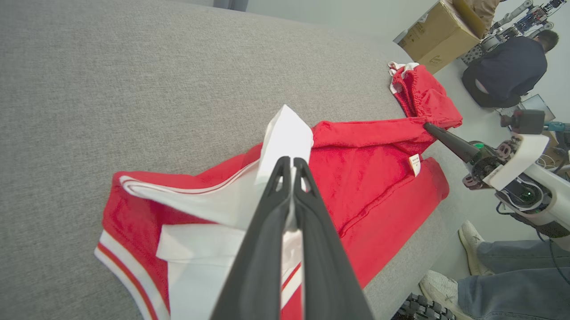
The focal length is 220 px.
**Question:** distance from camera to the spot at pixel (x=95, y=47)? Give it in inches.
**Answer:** It's 6.9 inches away.

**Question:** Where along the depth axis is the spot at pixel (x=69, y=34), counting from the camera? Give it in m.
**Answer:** The spot at pixel (x=69, y=34) sits about 0.169 metres away.

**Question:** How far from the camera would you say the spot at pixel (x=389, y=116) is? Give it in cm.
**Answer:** Depth: 33.7 centimetres.

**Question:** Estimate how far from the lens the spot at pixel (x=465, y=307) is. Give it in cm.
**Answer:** Around 48.8 centimetres.

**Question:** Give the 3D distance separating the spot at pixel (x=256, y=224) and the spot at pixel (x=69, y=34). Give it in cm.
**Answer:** Straight line: 23.0 centimetres.

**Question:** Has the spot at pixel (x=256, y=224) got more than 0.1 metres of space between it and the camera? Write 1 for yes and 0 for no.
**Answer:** 0

